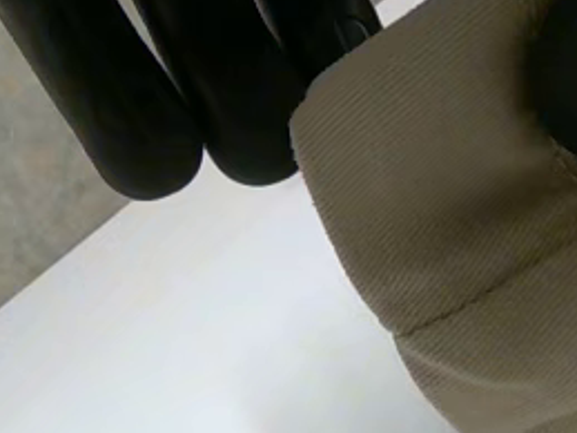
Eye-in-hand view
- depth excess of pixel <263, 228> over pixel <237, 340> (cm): 6.7
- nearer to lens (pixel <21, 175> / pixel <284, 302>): pixel <284, 302>
